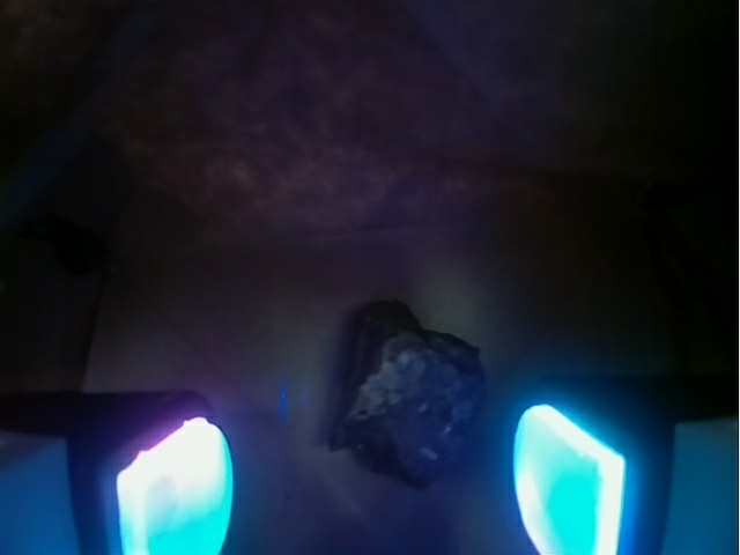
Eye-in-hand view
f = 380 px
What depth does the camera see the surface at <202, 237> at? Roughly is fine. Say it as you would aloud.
four inches

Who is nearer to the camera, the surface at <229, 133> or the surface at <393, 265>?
the surface at <229, 133>

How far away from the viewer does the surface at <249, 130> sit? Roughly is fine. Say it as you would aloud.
three inches

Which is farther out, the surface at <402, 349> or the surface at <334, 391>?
the surface at <334, 391>

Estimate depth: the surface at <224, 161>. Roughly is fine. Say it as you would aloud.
four inches

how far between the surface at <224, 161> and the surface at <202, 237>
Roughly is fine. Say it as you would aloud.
one inch

